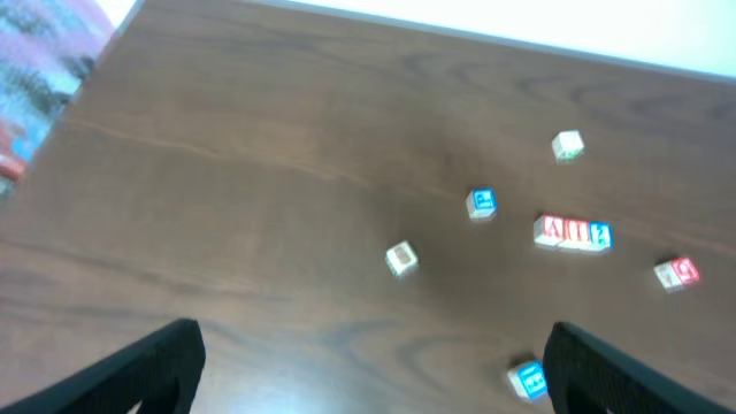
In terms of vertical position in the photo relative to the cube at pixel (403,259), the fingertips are further down.
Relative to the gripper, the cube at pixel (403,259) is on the right.
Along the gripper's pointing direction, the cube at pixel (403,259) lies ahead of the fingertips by 0.33 metres.
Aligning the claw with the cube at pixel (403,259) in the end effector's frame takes 0.04 metres to the right and 0.20 metres down.
